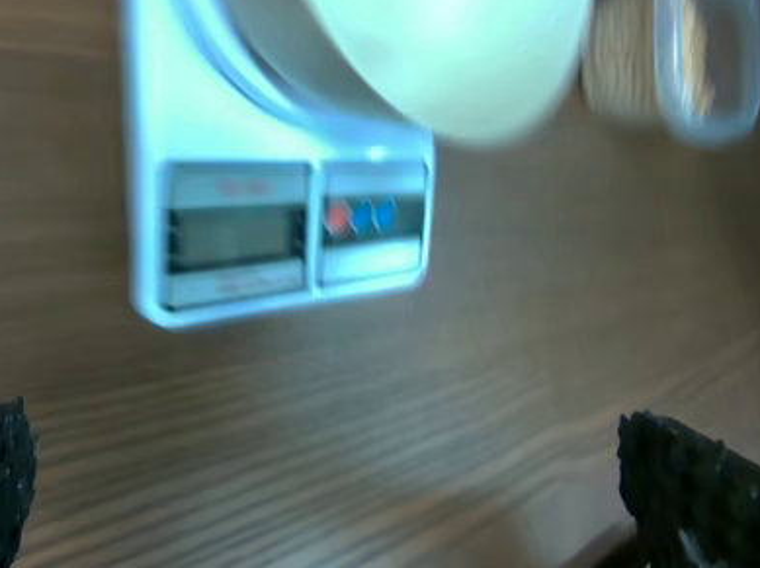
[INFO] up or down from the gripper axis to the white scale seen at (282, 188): down
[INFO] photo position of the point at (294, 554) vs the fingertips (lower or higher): lower
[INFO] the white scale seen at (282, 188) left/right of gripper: left
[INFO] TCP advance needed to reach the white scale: 166 mm
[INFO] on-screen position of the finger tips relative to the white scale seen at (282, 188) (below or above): below
